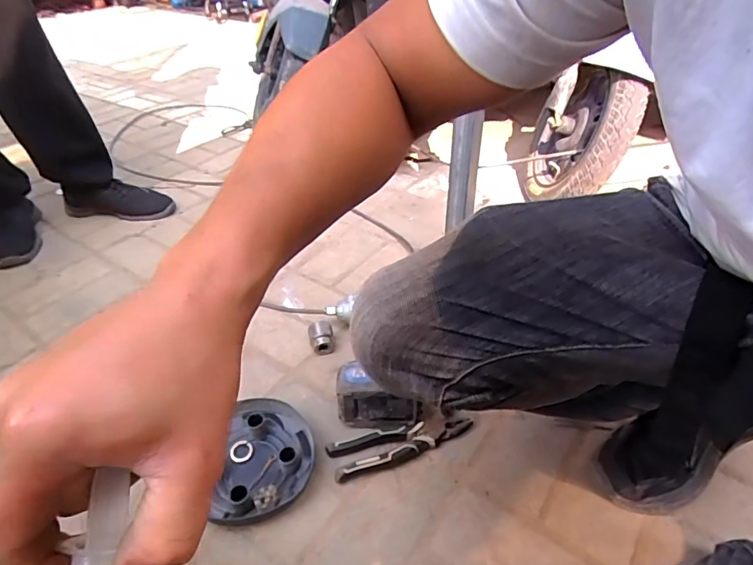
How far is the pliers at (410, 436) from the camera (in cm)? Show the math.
Edge pixels: (335, 473), (473, 422)
Real size across the line of sight ≈ 19.7 cm
Size in pixels = √((473 − 335)² + (473 − 422)²) = 147 px
Focal length ≈ 480 px
Distance = focal length × real size ÷ size in pixels = 480 × 19.7 ÷ 147 = 64.3 cm
